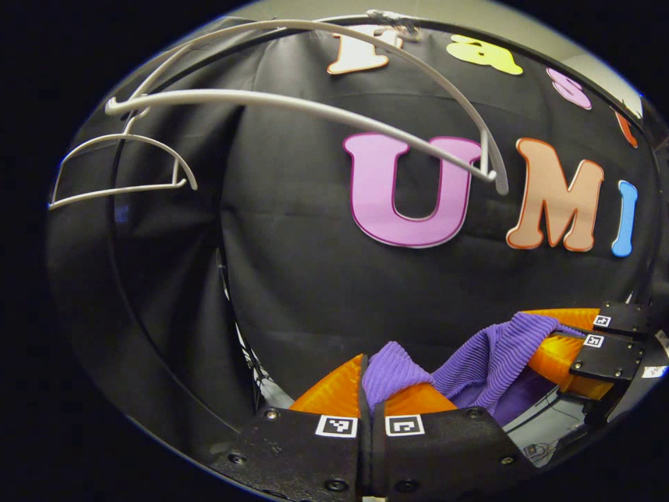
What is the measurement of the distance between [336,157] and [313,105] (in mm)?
414

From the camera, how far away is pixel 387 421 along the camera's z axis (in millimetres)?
59

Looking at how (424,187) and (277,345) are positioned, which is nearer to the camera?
(424,187)

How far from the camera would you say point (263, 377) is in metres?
0.762

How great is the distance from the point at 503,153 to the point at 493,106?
0.146 metres

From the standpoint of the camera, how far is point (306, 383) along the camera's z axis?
0.626m

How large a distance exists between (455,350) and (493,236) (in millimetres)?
359

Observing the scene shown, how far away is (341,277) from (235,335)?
434 mm

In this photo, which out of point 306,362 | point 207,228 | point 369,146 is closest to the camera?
point 369,146

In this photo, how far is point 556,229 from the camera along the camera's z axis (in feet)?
1.062

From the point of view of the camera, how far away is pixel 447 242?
1.421ft

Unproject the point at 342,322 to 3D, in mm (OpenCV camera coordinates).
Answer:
(16, 205, 538)

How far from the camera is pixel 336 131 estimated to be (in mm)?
454

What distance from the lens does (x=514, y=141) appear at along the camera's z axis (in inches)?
12.57

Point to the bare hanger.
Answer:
(318,104)

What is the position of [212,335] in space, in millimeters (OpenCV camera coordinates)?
(-369, 268, 538)

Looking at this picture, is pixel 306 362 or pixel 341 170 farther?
pixel 306 362

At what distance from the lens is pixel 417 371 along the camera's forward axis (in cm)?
9.8

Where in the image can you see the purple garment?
(485, 352)
